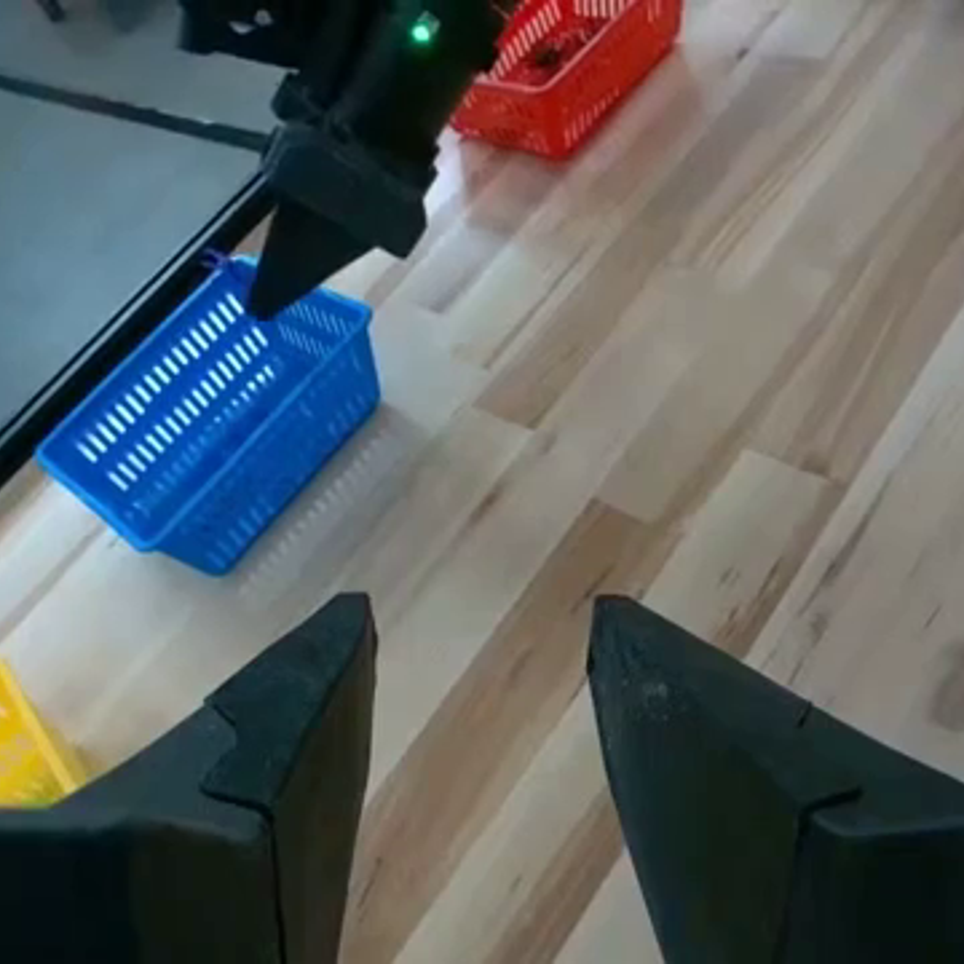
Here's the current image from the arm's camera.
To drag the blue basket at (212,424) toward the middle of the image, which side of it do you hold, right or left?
Right

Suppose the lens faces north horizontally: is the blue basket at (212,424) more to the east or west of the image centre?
West

